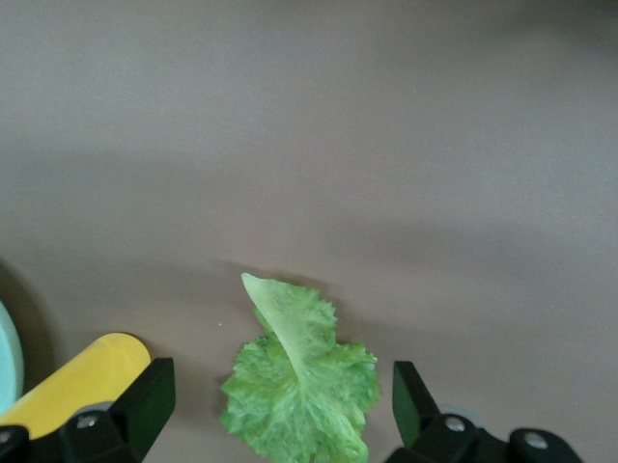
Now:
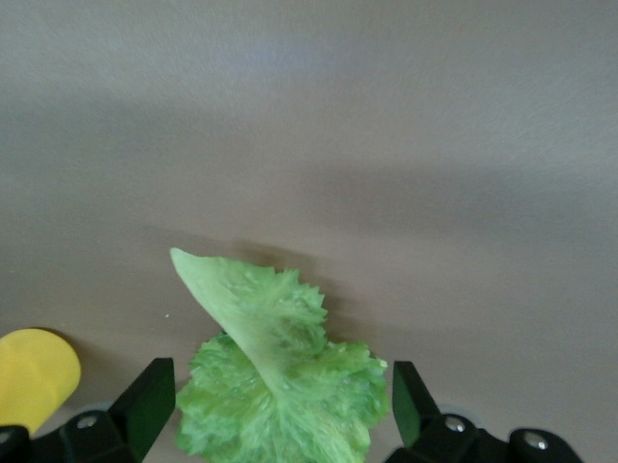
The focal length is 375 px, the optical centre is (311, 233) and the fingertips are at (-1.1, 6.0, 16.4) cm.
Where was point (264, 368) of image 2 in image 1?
[294, 358]
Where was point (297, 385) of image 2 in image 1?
[316, 371]
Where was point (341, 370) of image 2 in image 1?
[345, 362]
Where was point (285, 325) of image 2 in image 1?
[309, 328]
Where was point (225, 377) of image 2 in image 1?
[260, 371]
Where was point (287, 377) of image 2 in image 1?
[309, 366]
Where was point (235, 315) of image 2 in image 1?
[279, 318]
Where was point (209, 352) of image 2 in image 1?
[248, 352]
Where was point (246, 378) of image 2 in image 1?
[276, 371]
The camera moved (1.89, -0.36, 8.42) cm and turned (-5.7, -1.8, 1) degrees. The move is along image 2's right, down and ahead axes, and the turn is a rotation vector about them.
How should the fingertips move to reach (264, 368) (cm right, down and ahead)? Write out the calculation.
In image 1: (294, 358)
Lens distortion: small
Without the rotation = (294, 358) rotated by (5.7, 1.8, -1) degrees = (308, 318)
Shift in y = 318 - 368 = -50 px
Pixels from centre = 318 - 233 = 85 px
Depth = (focal length · move down - pixels from centre · move ahead) / shift = (375 · (-0.36) - 85 · 8.42) / (-50) = (-135 - 715.7) / (-50) = -850.7 / (-50) = 17.0 cm
Right of the camera = (x - centre x) · depth / focal length = (264 - 311) · 17.0 / 375 = -2.1 cm
Down from the camera = (y - centre y) · depth / focal length = (368 - 233) · 17.0 / 375 = 6.1 cm
From the fingertips = (right, down, depth) - fingertips = (-2.1, 6.1, 17.0) - (-1.1, 6.0, 16.4) = (-1.0, 0.1, 0.6) cm
Would closing now pinch that exact spot? maybe
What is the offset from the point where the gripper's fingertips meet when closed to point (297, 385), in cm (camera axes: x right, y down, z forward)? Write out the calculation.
In image 1: (316, 371)
Lens distortion: small
Without the rotation = (316, 371) rotated by (5.7, 1.8, -1) degrees = (329, 330)
Shift in y = 330 - 385 = -55 px
Pixels from centre = 330 - 233 = 97 px
Depth = (focal length · move down - pixels from centre · move ahead) / shift = (375 · (-0.36) - 97 · 8.42) / (-55) = (-135 - 816.74) / (-55) = -951.74 / (-55) = 17.3 cm
Right of the camera = (x - centre x) · depth / focal length = (297 - 311) · 17.3 / 375 = -0.6 cm
Down from the camera = (y - centre y) · depth / focal length = (385 - 233) · 17.3 / 375 = 7.0 cm
From the fingertips = (right, down, depth) - fingertips = (-0.6, 7.0, 17.3) - (-1.1, 6.0, 16.4) = (0.5, 1.0, 0.9) cm
Would closing now pinch that exact spot? maybe
